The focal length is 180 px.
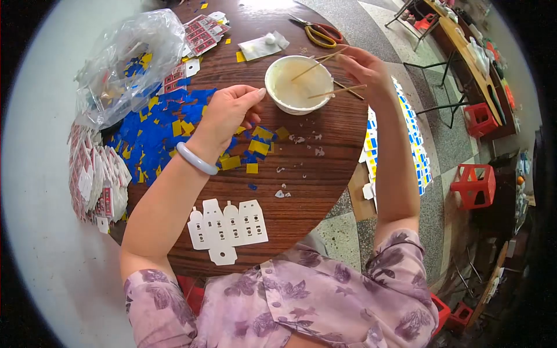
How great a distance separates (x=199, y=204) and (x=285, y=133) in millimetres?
214

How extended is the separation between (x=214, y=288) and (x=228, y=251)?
83mm

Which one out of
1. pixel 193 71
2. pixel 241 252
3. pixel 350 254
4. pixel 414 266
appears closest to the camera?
pixel 414 266

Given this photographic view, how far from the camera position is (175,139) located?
331 millimetres

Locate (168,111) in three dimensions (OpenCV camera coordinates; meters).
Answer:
(-0.239, -0.132, 0.336)

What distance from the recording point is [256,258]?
31.2cm

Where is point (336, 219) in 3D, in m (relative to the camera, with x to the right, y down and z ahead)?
(0.377, 0.299, 1.011)

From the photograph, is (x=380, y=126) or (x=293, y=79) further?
(x=293, y=79)

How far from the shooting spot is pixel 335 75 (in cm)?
33.3

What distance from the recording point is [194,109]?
0.338m

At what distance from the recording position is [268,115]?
33.3 centimetres

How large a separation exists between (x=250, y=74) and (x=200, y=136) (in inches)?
8.40

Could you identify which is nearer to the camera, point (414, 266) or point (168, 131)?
point (414, 266)

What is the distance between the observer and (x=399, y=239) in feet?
0.743

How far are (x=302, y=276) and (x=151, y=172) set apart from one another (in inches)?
14.62

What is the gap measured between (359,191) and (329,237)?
54.6 cm

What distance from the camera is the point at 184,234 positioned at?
31.0 cm

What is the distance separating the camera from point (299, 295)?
0.235 metres

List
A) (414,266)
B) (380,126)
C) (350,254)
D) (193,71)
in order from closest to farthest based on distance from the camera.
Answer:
(414,266), (380,126), (193,71), (350,254)

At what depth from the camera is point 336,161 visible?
1.078 feet

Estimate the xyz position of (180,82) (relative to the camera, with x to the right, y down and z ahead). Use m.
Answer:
(-0.222, -0.210, 0.343)

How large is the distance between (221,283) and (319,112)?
0.373 m

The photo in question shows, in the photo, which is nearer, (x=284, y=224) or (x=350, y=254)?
(x=284, y=224)
